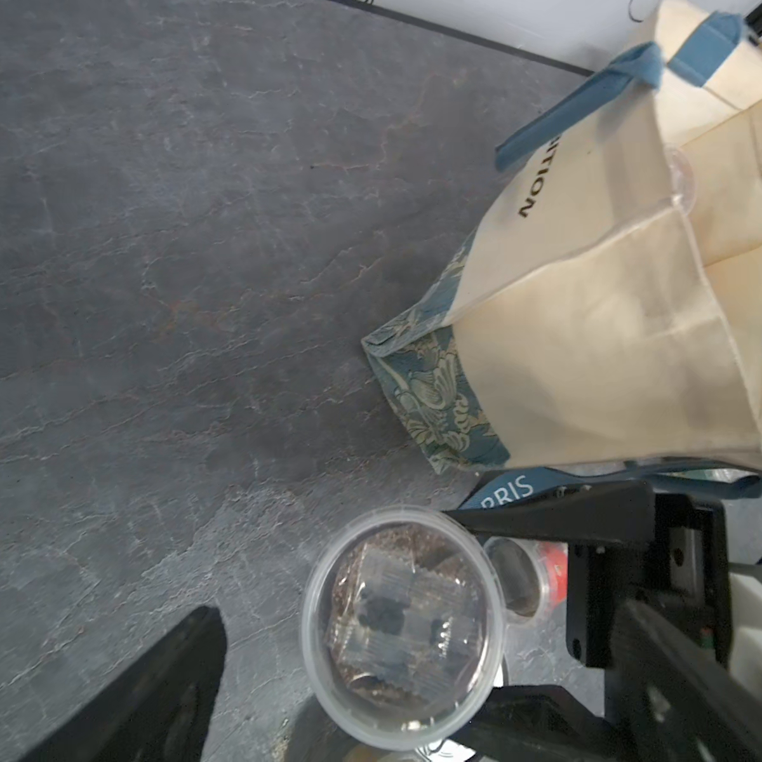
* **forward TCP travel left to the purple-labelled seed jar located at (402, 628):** 3.1 centimeters
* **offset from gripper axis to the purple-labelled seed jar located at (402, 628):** left: 0.6 centimeters, down: 4.4 centimeters
